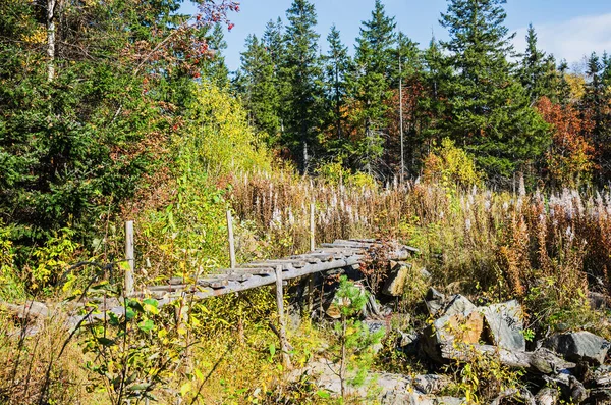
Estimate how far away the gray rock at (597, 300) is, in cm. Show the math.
Edge pixels: (588, 300), (607, 300)
Physical span ≈ 24.8 cm
Span in the image = 607 - 588 = 19 px
Focal length ≈ 460 px
Depth = focal length * physical span / span in the image = 460 * 24.8 / 19 = 600.4 cm
